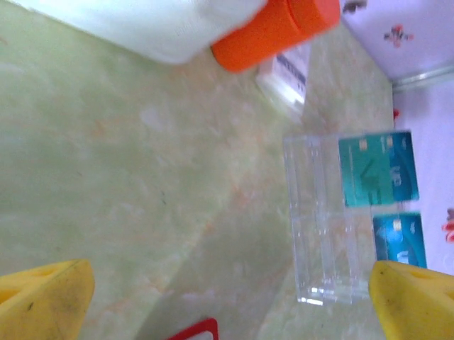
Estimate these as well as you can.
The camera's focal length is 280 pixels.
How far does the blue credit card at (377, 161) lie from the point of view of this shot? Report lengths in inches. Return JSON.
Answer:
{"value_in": 13.3}
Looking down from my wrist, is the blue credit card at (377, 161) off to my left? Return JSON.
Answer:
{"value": false}
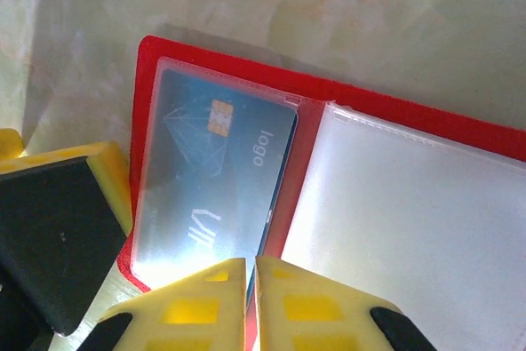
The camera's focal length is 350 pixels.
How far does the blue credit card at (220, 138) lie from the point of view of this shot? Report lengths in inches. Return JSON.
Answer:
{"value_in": 4.7}
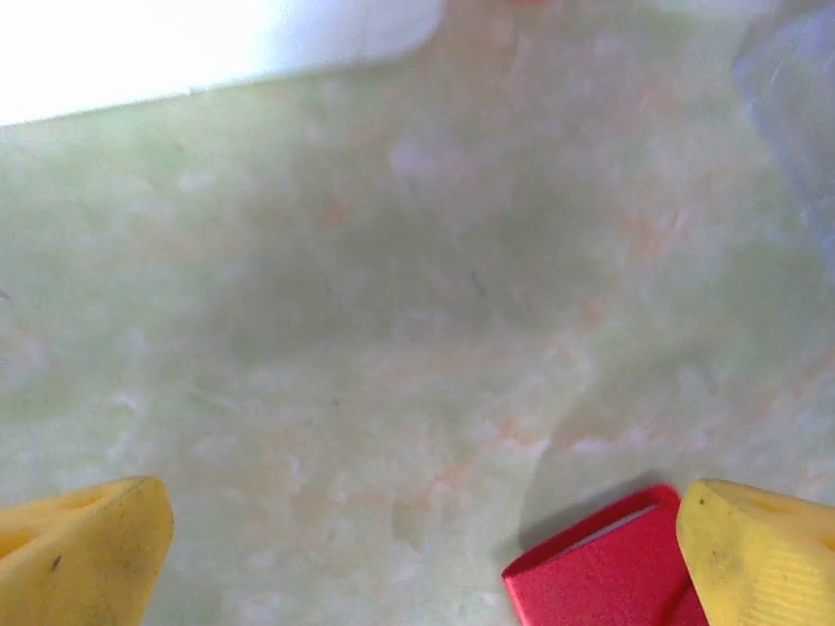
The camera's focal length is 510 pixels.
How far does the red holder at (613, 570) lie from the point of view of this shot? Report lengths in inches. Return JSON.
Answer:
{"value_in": 7.8}
